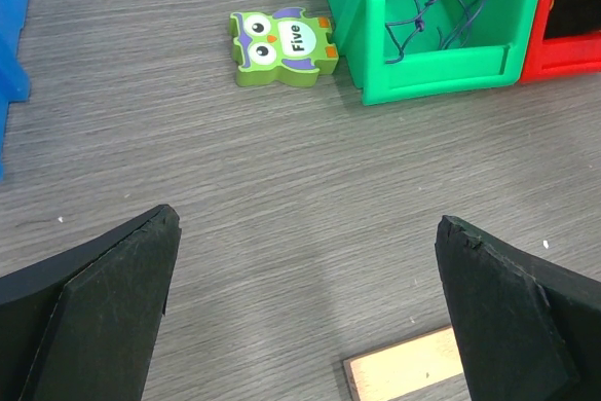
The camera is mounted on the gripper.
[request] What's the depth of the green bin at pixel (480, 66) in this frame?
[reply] 29.9 cm.
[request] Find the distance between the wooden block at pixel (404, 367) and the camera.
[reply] 23.9 cm.
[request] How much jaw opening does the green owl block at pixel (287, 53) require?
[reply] 6.7 cm.
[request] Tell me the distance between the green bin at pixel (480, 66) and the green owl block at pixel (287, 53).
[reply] 13.0 cm.
